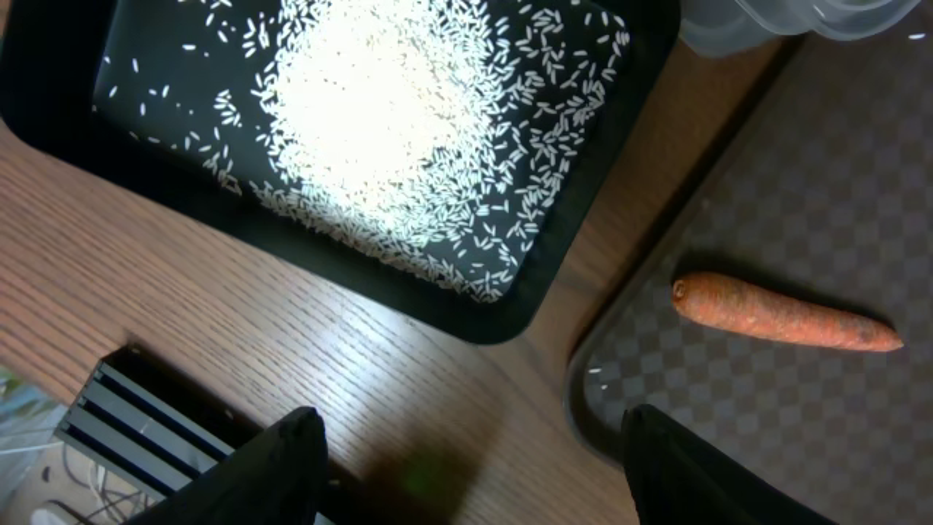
Give the straight-line distance between the black tray near 56,29 and the tool tip.
A: 27.5 cm
B: 16.4 cm
A

Relative to the gripper, is the orange carrot near 723,304 on the left?
A: No
B: Yes
A

How much does the wrist need to advance for the fingertips to be even with the orange carrot near 723,304?
A: 19.6 cm
B: 13.4 cm
B

